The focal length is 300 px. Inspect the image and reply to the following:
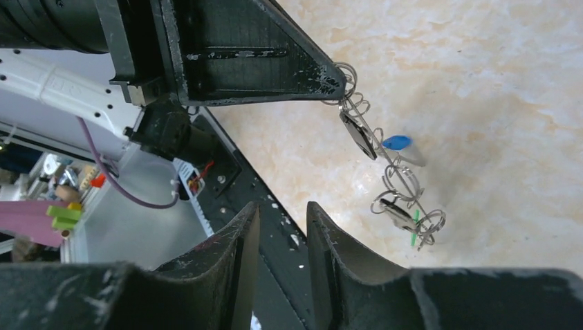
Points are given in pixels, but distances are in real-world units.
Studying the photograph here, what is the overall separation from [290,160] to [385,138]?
0.140 meters

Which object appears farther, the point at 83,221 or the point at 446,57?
the point at 83,221

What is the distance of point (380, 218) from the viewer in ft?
1.091

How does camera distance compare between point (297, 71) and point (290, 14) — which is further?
point (290, 14)

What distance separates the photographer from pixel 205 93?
0.151 meters

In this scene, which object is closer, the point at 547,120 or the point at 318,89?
the point at 318,89

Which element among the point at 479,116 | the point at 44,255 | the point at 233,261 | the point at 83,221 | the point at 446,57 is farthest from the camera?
the point at 44,255

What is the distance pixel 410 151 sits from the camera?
336mm

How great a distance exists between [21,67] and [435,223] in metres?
0.500

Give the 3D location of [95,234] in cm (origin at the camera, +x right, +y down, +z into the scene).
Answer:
(-48.3, 17.2, 72.8)

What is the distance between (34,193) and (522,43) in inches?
56.51

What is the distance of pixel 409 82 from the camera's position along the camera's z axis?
363 mm

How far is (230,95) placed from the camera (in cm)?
14.9

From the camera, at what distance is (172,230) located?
1.791 ft

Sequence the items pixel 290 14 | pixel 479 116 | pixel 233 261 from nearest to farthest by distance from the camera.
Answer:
1. pixel 233 261
2. pixel 479 116
3. pixel 290 14

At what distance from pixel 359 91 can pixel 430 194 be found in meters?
0.168

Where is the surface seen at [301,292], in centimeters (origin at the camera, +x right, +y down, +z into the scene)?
(1.2, 15.3, 35.7)

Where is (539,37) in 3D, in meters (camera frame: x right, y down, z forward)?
(0.247, -0.127, 0.296)

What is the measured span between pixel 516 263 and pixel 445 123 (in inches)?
5.89

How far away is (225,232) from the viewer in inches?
3.96

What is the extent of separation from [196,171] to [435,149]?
0.413 metres

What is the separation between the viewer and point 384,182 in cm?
33.7

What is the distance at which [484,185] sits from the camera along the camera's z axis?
28.3cm
